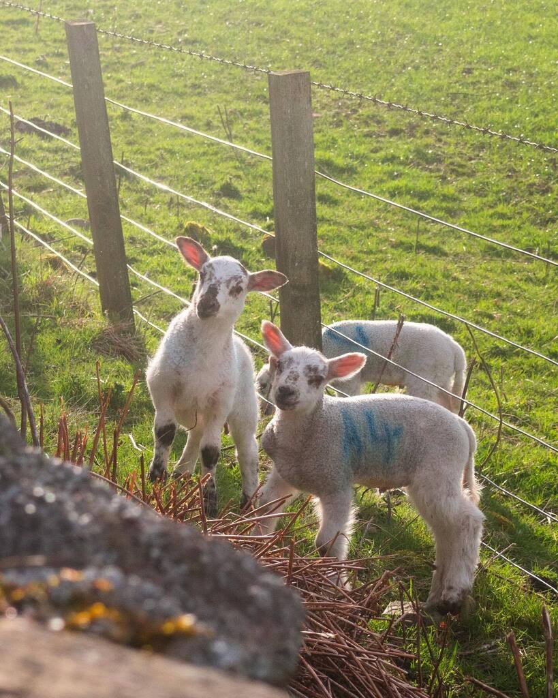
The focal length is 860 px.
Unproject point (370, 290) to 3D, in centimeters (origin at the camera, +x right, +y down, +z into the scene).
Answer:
(93, -60, 873)

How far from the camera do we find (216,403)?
434cm

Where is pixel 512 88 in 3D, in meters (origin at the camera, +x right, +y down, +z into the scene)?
(3.83, -4.27, 14.14)

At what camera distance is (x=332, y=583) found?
2.62 metres

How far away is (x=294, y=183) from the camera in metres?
4.42

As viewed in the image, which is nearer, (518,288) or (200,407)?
(200,407)

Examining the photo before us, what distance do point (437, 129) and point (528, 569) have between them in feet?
32.1

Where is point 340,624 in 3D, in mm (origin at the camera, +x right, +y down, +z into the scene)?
(183, 822, 2582)

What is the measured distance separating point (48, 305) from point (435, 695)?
13.8 feet

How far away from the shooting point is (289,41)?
16.3m

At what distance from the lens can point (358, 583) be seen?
3.62 meters

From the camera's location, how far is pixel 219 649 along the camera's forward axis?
70 cm

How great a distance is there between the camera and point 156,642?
0.69 m

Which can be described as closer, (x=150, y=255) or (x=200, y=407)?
(x=200, y=407)

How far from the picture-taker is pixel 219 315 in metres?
4.26

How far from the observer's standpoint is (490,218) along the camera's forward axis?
10.8m

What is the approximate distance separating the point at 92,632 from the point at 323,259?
859cm

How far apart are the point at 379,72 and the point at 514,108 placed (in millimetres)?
2661

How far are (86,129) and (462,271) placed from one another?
507cm

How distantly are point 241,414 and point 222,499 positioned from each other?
0.47m

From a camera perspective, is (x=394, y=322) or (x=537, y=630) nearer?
(x=537, y=630)

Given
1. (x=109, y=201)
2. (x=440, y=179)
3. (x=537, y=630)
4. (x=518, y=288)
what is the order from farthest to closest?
1. (x=440, y=179)
2. (x=518, y=288)
3. (x=109, y=201)
4. (x=537, y=630)

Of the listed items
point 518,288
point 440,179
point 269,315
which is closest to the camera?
point 269,315
